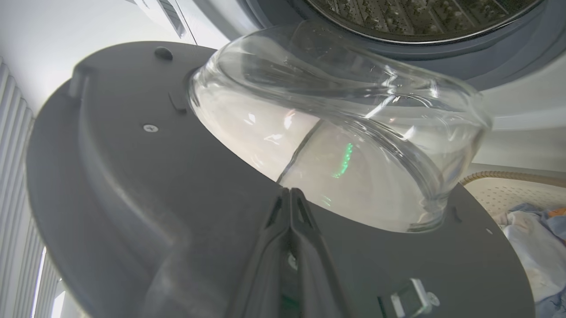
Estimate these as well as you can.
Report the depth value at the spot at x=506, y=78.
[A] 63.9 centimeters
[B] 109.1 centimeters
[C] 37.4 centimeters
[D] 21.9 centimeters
D
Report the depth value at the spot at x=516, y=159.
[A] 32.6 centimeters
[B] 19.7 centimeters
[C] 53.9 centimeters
A
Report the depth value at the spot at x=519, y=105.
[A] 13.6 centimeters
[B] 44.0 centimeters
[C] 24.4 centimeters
C
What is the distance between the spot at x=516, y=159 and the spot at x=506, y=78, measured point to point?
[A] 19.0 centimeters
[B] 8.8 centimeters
A
